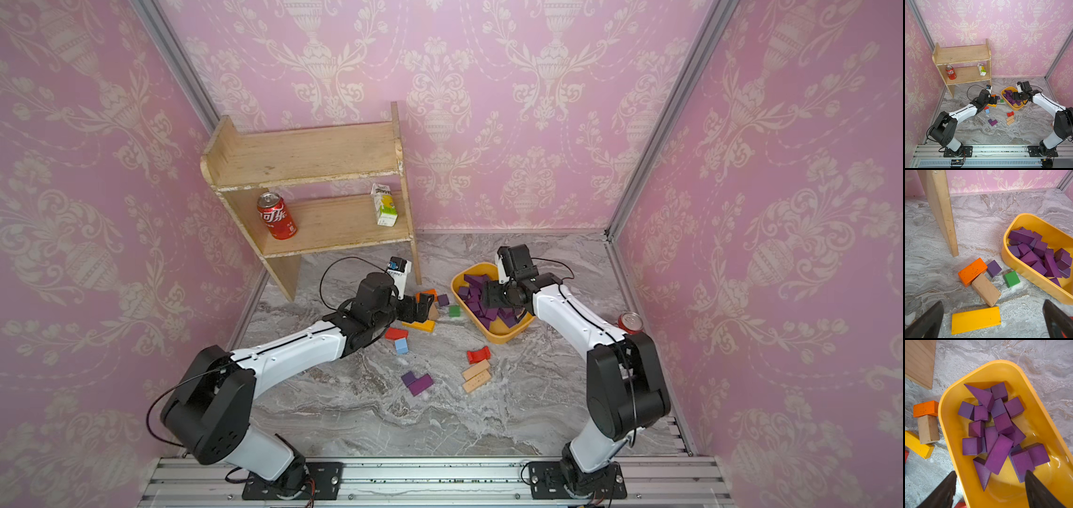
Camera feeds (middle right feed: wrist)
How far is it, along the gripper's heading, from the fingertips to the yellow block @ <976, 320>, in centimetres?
5.0 centimeters
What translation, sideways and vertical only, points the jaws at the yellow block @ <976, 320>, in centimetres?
left by 3.3 centimeters, down by 11.1 centimeters
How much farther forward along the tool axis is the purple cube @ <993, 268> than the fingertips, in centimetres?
13.7 centimeters
